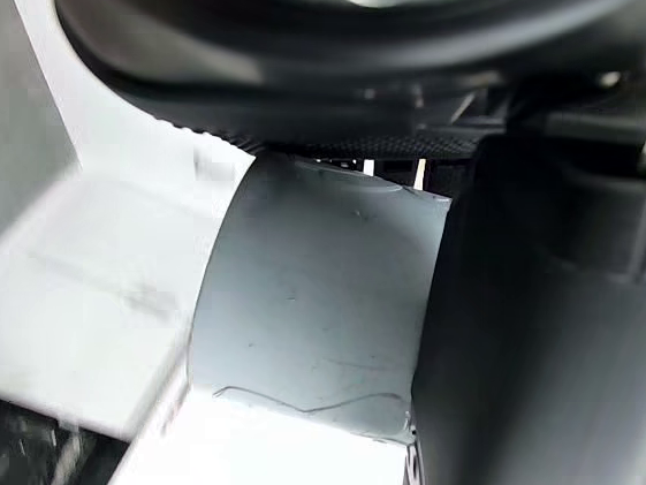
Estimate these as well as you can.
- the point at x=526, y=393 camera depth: 0.043 metres
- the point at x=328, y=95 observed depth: 0.051 metres
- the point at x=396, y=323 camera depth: 0.068 metres
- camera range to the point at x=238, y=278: 0.073 metres
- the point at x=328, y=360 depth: 0.069 metres
